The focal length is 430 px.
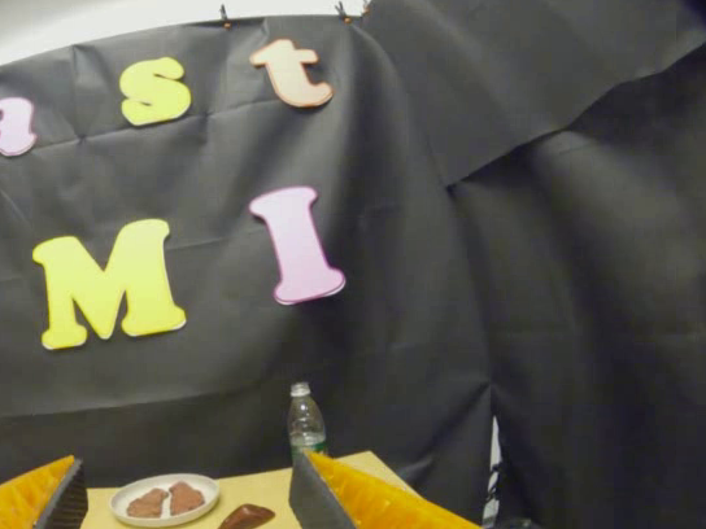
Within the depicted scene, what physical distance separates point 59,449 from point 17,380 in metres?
0.222

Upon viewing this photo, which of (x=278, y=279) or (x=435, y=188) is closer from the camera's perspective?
(x=278, y=279)

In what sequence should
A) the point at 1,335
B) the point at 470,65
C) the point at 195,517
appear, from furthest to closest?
the point at 470,65 > the point at 1,335 > the point at 195,517

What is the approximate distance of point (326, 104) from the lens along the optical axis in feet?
3.732

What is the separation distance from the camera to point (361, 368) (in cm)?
99.1

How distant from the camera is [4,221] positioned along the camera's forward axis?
0.816 meters

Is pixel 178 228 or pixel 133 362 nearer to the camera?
pixel 133 362

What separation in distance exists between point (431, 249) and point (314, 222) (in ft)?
1.019

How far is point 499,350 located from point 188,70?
121.0 centimetres

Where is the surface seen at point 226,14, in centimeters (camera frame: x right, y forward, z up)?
(-32.7, 119.3, 100.9)

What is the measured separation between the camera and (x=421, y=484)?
98.8 cm

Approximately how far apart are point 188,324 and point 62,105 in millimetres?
835

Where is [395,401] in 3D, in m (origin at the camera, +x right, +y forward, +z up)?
(0.124, 0.991, -0.370)

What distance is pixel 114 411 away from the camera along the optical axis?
2.534 ft

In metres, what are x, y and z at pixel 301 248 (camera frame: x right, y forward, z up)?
(-0.121, 0.994, 0.043)

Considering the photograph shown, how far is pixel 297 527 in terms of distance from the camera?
20.30 inches

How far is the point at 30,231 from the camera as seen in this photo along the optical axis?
32.85 inches

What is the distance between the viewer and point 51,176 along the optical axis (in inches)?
34.66

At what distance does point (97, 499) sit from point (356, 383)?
65.6 cm

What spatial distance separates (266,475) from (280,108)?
1.041m

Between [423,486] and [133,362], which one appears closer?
[133,362]

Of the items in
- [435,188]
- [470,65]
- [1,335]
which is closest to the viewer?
[1,335]

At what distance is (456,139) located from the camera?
104.6 cm
